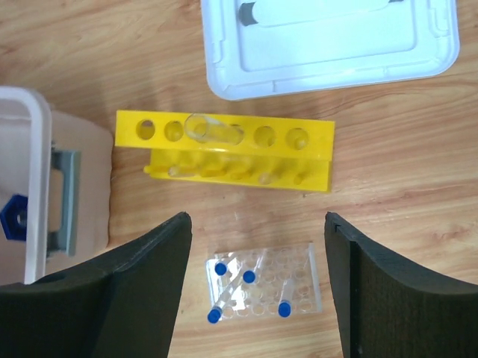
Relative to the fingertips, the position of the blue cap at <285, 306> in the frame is lower.
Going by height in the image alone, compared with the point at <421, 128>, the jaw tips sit lower.
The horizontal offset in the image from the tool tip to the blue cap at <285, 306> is 21 mm right.
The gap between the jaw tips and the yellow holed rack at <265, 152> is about 174 mm.
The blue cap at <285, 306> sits 328 mm from the camera.
